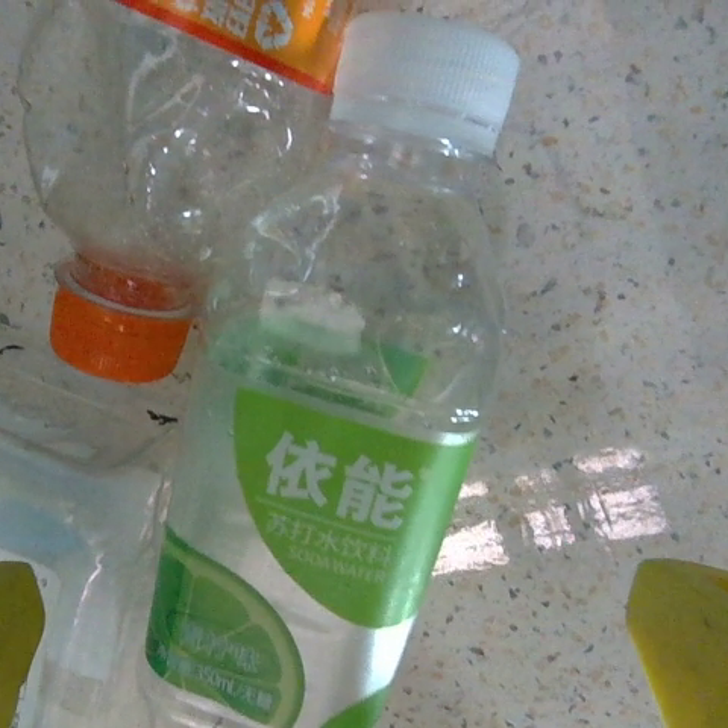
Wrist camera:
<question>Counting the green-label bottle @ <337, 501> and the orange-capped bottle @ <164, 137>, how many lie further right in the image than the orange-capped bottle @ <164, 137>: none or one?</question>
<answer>One.</answer>
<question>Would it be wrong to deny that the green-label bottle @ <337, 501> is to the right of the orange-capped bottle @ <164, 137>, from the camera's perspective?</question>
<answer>Yes.</answer>
